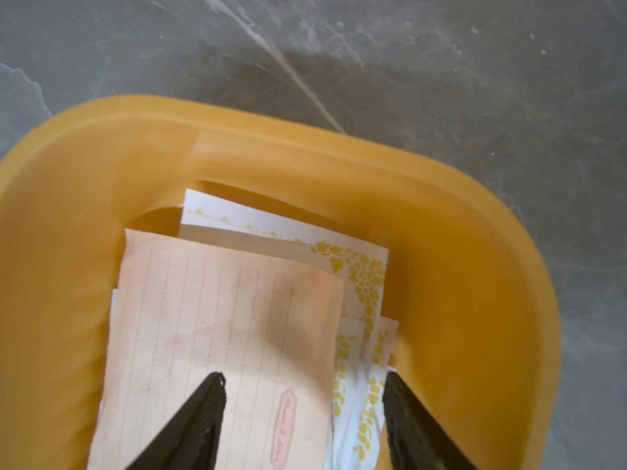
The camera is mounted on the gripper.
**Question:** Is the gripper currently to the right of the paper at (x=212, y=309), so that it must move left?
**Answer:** yes

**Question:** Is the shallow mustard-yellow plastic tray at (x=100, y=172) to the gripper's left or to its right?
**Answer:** left

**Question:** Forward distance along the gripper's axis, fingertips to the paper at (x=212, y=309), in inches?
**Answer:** roughly 1.2 inches

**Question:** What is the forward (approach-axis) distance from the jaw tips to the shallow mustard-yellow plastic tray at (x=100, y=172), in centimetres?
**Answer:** roughly 2.7 centimetres

